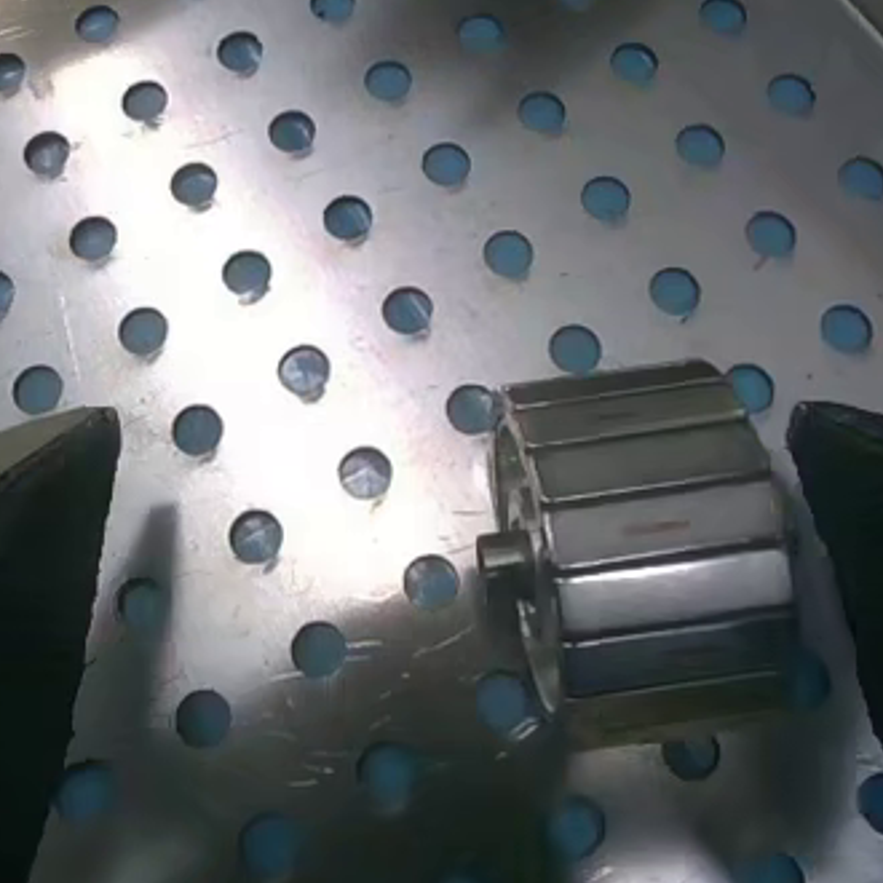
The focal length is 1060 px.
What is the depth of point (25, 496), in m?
0.079
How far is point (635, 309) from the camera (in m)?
0.128
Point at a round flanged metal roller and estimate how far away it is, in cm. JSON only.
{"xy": [638, 571], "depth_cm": 9.3}
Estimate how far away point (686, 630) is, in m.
0.093
